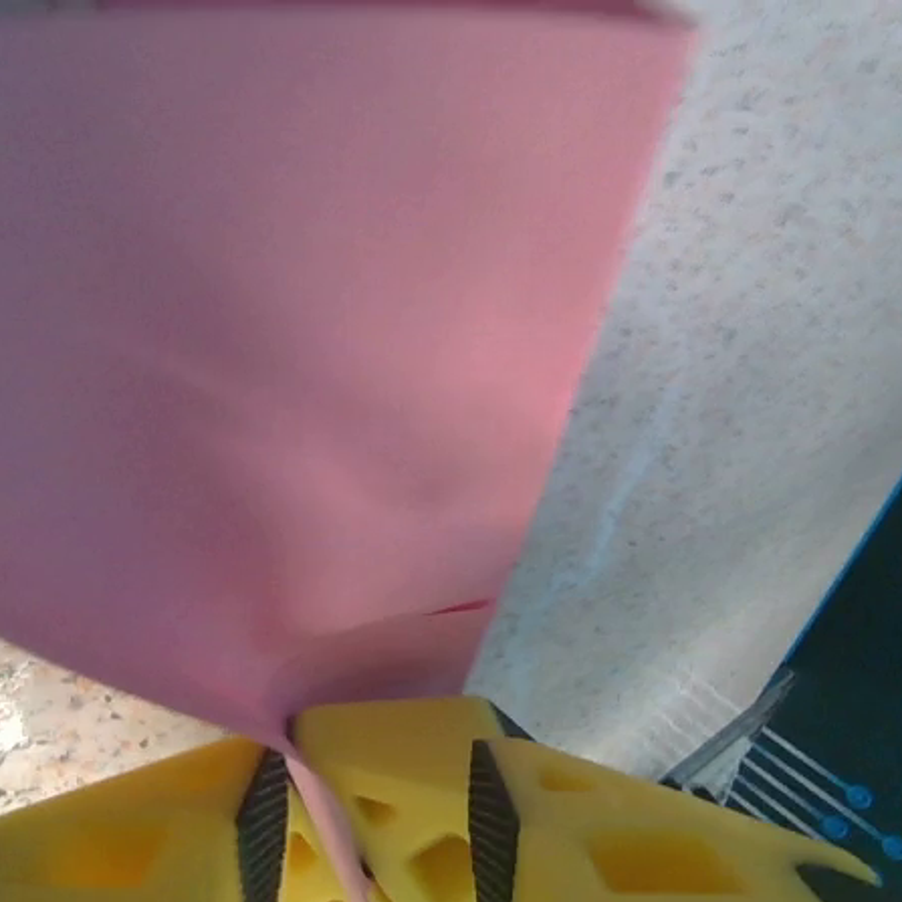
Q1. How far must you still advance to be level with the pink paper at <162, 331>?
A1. Approximately 2.5 centimeters.

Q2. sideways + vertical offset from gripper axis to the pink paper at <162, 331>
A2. Left by 2.6 centimeters, up by 4.6 centimeters.

